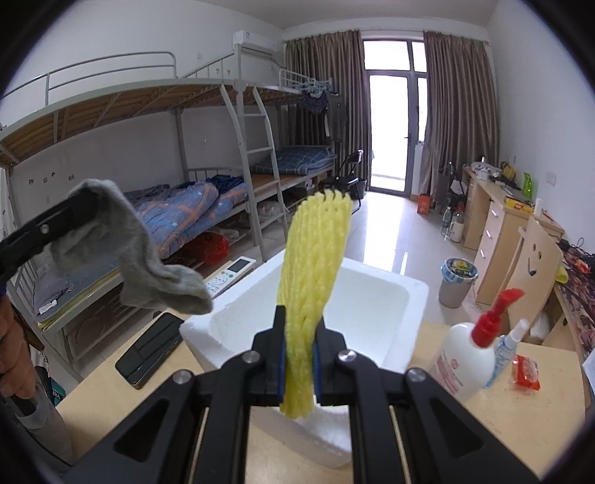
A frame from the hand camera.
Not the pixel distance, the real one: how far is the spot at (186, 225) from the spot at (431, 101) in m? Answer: 3.30m
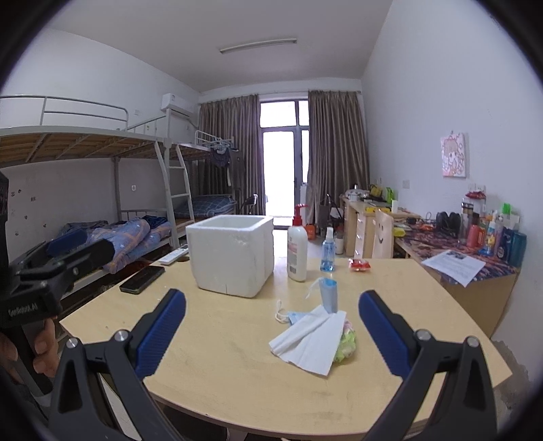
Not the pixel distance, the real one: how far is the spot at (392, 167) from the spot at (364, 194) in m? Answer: 0.60m
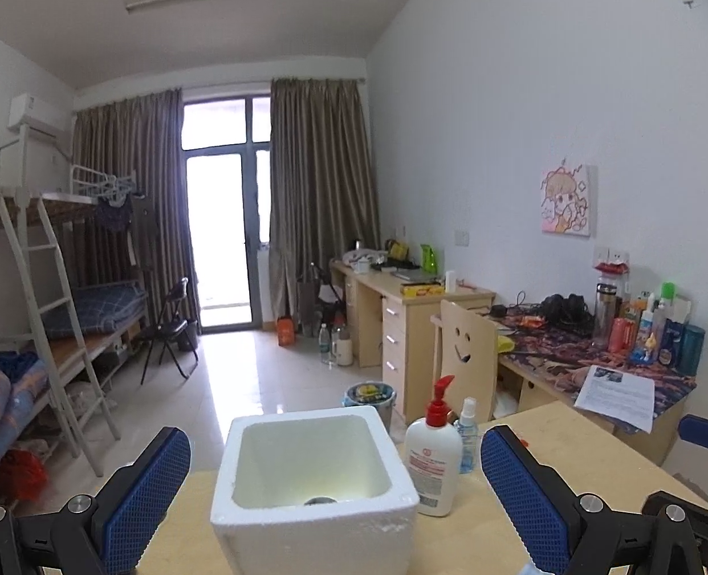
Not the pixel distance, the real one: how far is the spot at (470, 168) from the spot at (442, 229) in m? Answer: 0.54m
